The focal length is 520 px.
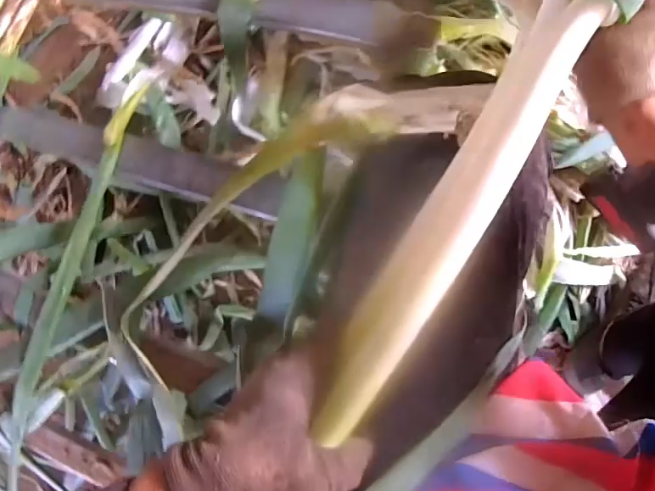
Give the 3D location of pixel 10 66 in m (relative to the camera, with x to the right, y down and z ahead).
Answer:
(-0.382, -0.207, 0.505)

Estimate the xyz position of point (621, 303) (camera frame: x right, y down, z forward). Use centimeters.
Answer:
(45.0, 9.0, 71.0)

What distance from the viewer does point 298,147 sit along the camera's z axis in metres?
0.42

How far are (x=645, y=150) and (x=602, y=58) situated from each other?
0.06 meters

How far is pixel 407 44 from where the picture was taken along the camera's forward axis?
1.446 feet

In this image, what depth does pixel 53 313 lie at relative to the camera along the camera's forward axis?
471 millimetres

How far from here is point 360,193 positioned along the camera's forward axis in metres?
0.42

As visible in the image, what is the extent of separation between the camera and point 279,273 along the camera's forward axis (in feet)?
1.47

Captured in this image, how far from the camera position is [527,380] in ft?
1.27

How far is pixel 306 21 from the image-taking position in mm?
462

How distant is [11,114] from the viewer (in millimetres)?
537

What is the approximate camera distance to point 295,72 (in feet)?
2.49

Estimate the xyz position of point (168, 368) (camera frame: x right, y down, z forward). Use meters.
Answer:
(-0.148, 0.110, 0.452)
